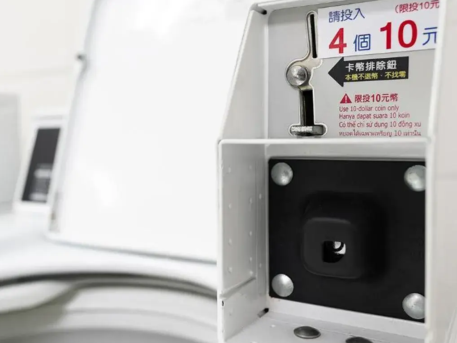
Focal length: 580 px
- Can u tell how long the metal coin lever at <305, 84> is
I need it in millimeters.
- 70 mm
- distance camera the metal coin lever at <305, 84>
I need it in millimeters.
- 328 mm
